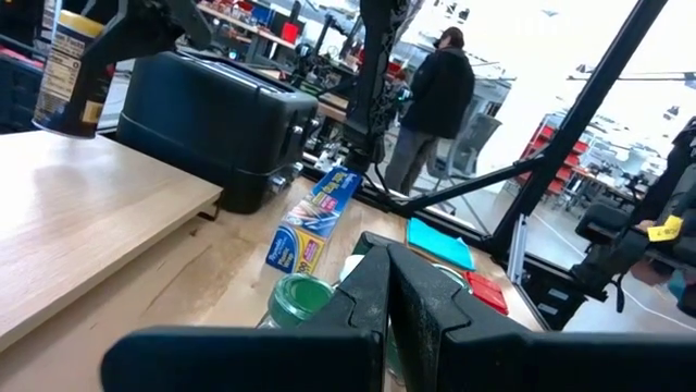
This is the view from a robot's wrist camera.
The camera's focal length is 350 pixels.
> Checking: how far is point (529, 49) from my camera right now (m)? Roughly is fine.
4.1
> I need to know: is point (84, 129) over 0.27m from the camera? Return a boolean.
True
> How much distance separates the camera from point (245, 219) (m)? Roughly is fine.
0.5
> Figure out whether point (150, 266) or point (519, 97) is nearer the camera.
point (150, 266)
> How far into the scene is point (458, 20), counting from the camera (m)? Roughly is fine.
4.1
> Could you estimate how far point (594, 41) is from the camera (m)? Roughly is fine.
3.9
